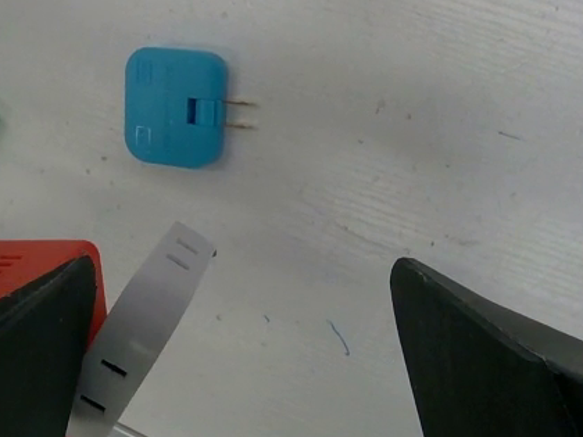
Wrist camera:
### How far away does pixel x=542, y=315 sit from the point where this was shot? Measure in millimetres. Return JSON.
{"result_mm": 292}

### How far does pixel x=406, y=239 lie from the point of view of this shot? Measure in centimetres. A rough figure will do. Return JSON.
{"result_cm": 30}

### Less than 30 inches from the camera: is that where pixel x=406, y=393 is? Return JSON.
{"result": true}

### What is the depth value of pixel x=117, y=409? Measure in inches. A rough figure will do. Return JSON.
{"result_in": 6}

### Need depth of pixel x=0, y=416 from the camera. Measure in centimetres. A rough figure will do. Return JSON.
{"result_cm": 9}

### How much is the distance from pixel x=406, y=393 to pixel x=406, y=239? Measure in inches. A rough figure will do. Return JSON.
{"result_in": 4}

